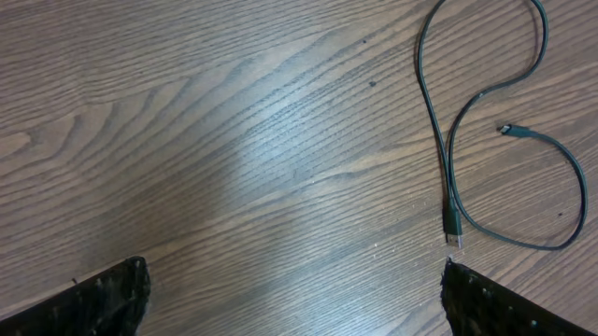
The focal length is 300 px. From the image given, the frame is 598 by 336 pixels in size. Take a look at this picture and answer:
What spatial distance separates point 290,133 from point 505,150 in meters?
0.231

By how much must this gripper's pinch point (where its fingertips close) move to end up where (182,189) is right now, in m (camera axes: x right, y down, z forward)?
(-0.100, -0.016, 0.163)

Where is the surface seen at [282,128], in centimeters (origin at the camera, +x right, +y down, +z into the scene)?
(-1.6, -3.6, 27.3)

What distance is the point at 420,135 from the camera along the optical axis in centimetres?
29.9

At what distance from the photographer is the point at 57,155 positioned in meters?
0.240

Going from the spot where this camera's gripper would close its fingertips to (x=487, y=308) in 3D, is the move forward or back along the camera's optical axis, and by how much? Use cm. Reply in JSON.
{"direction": "back", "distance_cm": 2.2}

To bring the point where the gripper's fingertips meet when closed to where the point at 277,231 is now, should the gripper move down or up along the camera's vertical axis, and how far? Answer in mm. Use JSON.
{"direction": "down", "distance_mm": 23}

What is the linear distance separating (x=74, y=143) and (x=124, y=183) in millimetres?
50

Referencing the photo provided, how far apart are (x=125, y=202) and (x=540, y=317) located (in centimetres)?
27.1

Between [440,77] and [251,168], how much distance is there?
0.677 ft

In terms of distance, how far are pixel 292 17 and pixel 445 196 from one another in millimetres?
227

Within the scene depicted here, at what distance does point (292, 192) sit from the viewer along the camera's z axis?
0.277 meters

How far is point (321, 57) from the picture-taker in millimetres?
278

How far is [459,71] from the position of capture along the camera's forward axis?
305 millimetres

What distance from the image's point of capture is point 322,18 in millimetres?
277

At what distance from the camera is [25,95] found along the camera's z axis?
0.235 meters

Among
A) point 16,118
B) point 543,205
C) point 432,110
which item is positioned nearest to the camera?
point 16,118

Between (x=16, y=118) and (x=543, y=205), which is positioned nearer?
(x=16, y=118)

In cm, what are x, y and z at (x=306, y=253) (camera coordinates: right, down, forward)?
(0.6, 7.8, 28.1)

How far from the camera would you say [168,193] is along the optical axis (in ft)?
0.842

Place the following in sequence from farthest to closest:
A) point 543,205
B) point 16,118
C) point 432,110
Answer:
1. point 543,205
2. point 432,110
3. point 16,118

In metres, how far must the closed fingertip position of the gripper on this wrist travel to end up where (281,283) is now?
0.196

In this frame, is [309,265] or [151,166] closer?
[151,166]

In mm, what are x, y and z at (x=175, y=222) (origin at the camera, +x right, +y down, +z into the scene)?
(-107, 46, 258)

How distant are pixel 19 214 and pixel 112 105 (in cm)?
11.1

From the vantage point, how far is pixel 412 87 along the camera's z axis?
29.6 centimetres

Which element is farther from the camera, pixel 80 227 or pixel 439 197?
pixel 439 197
